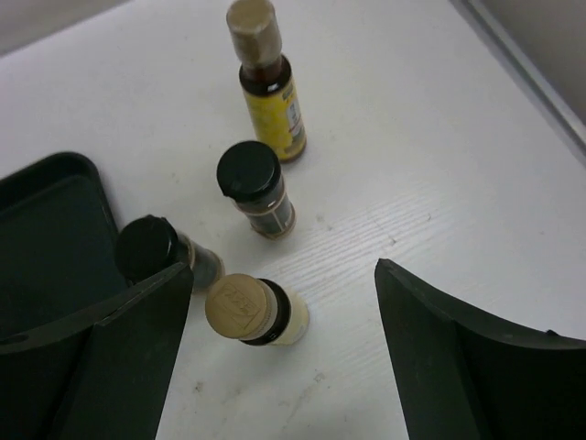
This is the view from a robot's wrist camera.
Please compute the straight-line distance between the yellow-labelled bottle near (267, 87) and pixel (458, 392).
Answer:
I get 21.3 centimetres.
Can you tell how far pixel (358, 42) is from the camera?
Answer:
37.1 centimetres.
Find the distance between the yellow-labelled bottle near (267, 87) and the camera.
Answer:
Estimated at 23.8 centimetres.
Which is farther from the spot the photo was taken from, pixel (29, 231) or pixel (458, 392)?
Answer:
Pixel (29, 231) is deeper.
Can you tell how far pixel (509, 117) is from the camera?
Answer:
Around 33.0 centimetres.
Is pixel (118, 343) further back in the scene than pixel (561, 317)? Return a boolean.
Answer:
false
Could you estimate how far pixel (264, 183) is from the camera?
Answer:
Roughly 22.0 centimetres.
